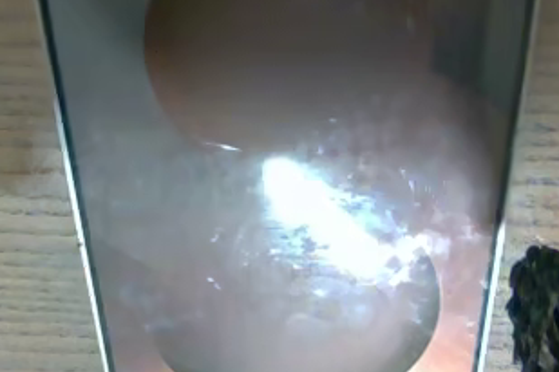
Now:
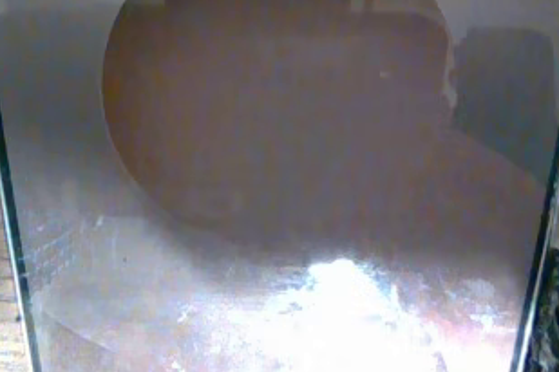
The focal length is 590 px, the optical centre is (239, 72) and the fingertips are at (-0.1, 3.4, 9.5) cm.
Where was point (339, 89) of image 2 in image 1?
[334, 43]
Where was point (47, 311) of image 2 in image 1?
[103, 238]
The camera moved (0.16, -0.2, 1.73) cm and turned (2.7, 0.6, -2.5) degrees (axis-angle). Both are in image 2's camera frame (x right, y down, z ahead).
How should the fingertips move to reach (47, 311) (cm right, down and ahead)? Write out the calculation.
Same point in image 1: (103, 238)
Lens distortion: small
Corrected for the turn = (103, 238) rotated by (-2.7, -0.6, 2.5) degrees = (87, 263)
Shift in y = 263 − 311 = -48 px
Pixels from centre = 263 − 72 = 191 px
Depth = (focal length × move down − pixels from centre × move ahead) ÷ shift = (590 × (-0.2) − 191 × 1.73) ÷ (-48) = (-118 − 330.43) ÷ (-48) = -448.43 ÷ (-48) = 9.3 cm
Right of the camera = (x − centre x) × depth ÷ focal length = (47 − 239) × 9.3 ÷ 590 = -3.0 cm
Down from the camera = (y − centre y) × depth ÷ focal length = (311 − 72) × 9.3 ÷ 590 = 3.8 cm
From the fingertips = (right, down, depth) − fingertips = (-3.0, 3.8, 9.3) − (-0.1, 3.4, 9.5) = (-2.9, 0.4, -0.2) cm
Between the fingers? maybe
